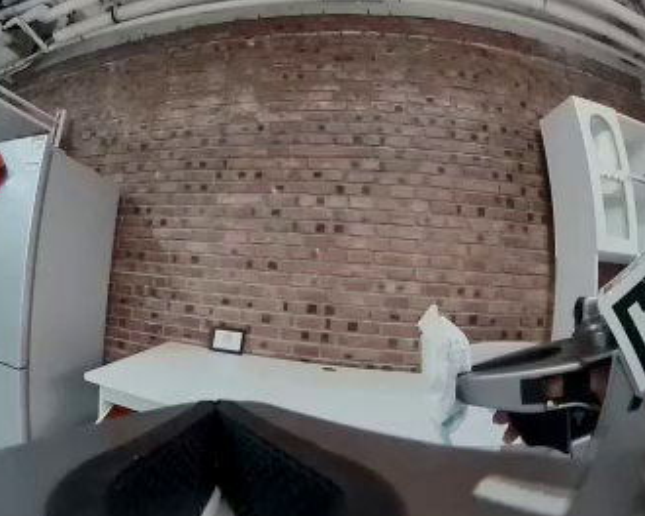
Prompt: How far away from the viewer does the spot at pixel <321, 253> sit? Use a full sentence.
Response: The distance from the camera to the spot at pixel <321, 253> comes out to 132 cm.

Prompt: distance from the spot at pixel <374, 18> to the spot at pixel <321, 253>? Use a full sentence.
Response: The distance from the spot at pixel <374, 18> to the spot at pixel <321, 253> is 137 cm.

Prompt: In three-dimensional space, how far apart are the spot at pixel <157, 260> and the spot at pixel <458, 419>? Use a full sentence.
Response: Measured point to point, the spot at pixel <157, 260> and the spot at pixel <458, 419> are 136 cm apart.

